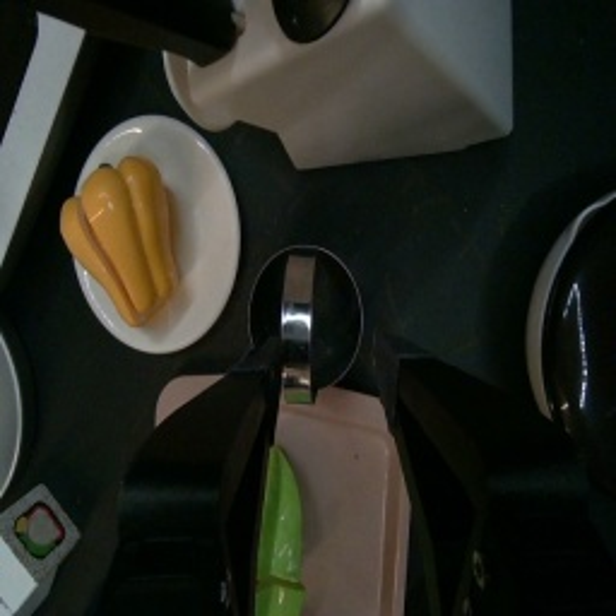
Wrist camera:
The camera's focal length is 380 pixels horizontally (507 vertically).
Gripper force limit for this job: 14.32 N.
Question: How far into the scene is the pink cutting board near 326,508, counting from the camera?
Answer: approx. 24.0 cm

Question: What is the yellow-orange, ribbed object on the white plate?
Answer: It looks like a bell pepper, possibly a toy one.

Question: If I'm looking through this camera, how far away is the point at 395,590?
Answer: approx. 23.2 cm

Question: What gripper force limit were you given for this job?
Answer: 14.32 N

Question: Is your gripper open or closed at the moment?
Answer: It's open, with a gap between the two fingers.

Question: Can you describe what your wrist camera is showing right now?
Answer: I'm looking down at a dark surface set with kitchen-style items, with my black gripper fingers reaching in from the bottom. A yellow-orange pepper sits on a white plate at the left, and a long green item lies on a pink tray or board below. A white appliance-like object is at the top, and a dark, glossy rounded item is at the right.

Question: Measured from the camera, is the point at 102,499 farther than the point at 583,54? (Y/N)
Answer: Y

